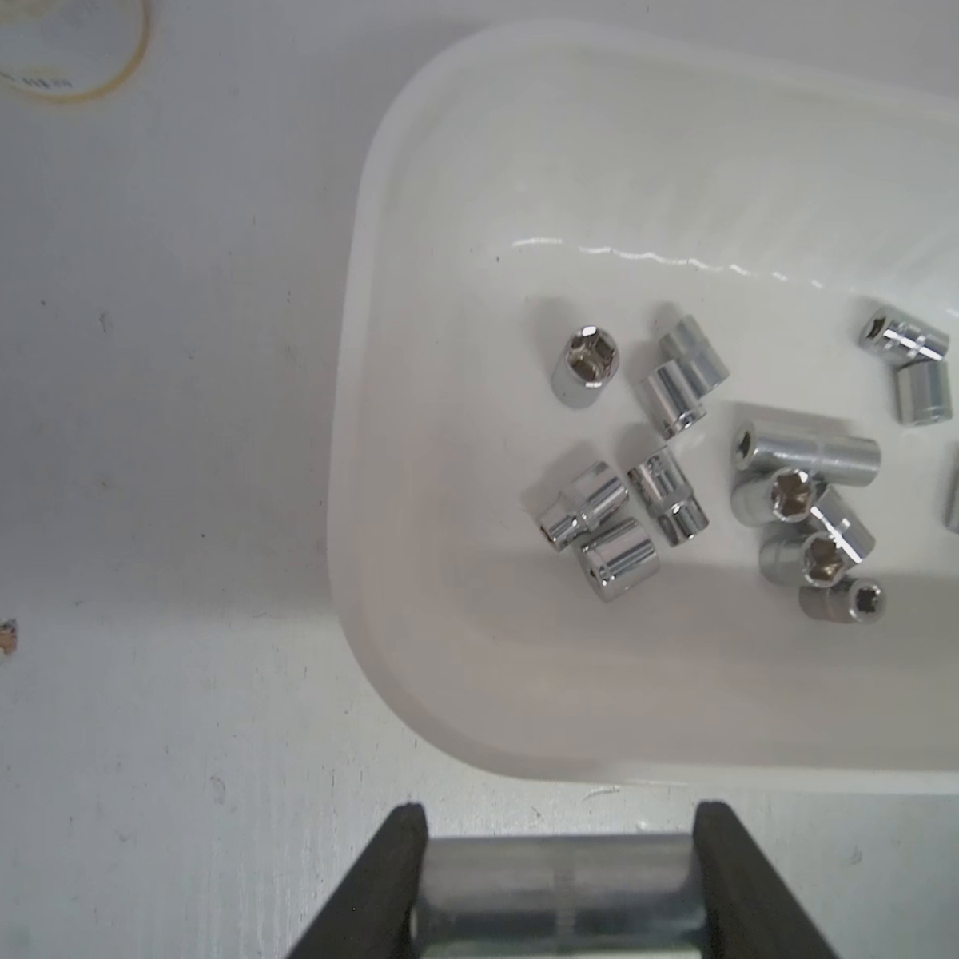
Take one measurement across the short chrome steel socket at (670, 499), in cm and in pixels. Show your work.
Real size ≈ 3.1 cm
Endpoints: (645, 459), (693, 537)
Size in pixels = √((693 - 645)² + (537 - 459)²) = 92 px
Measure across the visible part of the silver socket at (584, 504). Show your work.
Real size ≈ 3.2 cm
Endpoints: (545, 536), (620, 476)
Size in pixels = √((620 - 545)² + (536 - 476)²) = 96 px
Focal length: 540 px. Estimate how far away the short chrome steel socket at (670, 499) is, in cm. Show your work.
Distance = focal length · real size / size in pixels = 540 · 3.1 / 92 = 18.2 cm
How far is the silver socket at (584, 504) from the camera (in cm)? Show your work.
Distance = focal length · real size / size in pixels = 540 · 3.2 / 96 = 18.0 cm
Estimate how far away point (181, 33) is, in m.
0.181
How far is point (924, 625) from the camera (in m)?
0.204
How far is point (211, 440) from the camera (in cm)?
17.5
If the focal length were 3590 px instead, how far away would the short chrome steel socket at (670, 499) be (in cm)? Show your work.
Distance = focal length · real size / size in pixels = 3590 · 3.1 / 92 = 121.0 cm
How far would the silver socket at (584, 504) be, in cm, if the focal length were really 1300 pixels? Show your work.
Distance = focal length · real size / size in pixels = 1300 · 3.2 / 96 = 43.3 cm
